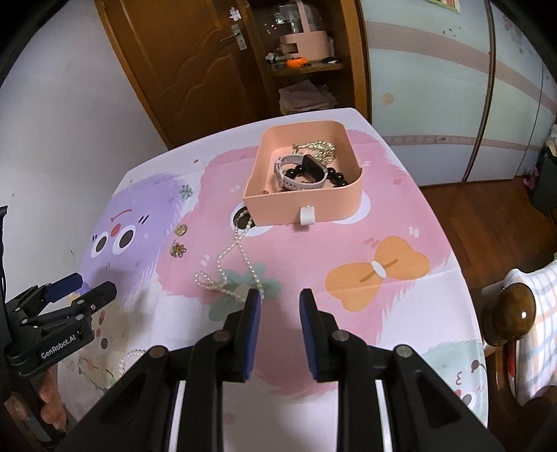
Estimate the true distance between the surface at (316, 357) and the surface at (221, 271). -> Just about 183 mm.
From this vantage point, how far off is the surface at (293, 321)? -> Looks like 184 mm.
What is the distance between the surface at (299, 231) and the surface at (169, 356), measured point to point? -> 197 mm or so.
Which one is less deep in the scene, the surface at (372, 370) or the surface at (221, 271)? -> The surface at (372, 370), it seems.
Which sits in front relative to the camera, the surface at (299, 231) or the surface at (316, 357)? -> Should be the surface at (316, 357).
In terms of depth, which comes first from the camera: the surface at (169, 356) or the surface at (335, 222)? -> I'd say the surface at (169, 356).
